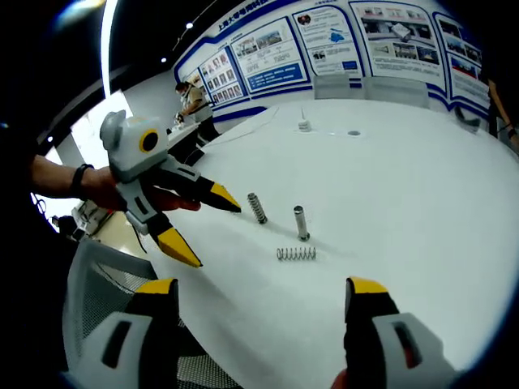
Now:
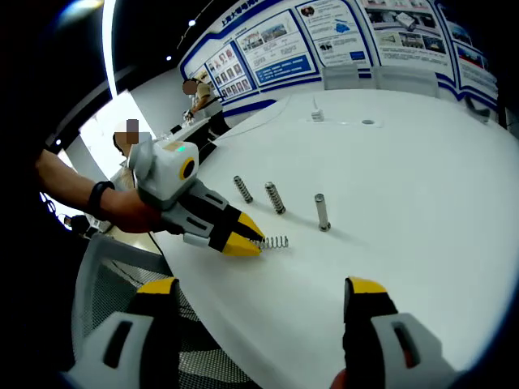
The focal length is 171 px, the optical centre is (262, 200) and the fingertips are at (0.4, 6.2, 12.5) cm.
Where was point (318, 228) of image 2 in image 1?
[297, 238]
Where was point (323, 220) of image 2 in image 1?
[302, 230]
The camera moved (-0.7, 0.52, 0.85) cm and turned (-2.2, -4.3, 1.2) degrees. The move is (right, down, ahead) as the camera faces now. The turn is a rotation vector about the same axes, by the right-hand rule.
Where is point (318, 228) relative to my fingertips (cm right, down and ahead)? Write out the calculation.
Same point in image 1: (297, 238)
Lens distortion: small
Without the rotation = (297, 238) rotated by (2.2, 4.3, -1.2) degrees = (311, 231)
Shift in x = 311 − 318 = -7 px, too small to triangulate
Depth ≈ 22.7 cm
Right of the camera ≈ 7.7 cm
Down from the camera ≈ 3.8 cm
From the fingertips = (right, down, depth) − fingertips = (7.7, 3.8, 22.7) − (0.4, 6.2, 12.5) = (7.3, -2.4, 10.2) cm
If I closed now, would that point be between the fingertips? no
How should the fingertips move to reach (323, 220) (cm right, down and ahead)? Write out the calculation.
Same point in image 1: (302, 230)
Lens distortion: small
Without the rotation = (302, 230) rotated by (2.2, 4.3, -1.2) degrees = (316, 223)
Shift in x = 316 − 323 = -7 px, too small to triangulate
Depth ≈ 20.8 cm
Right of the camera ≈ 7.7 cm
Down from the camera ≈ 2.5 cm
From the fingertips = (right, down, depth) − fingertips = (7.7, 2.5, 20.8) − (0.4, 6.2, 12.5) = (7.3, -3.7, 8.3) cm
If I closed now, would that point be between the fingertips? no
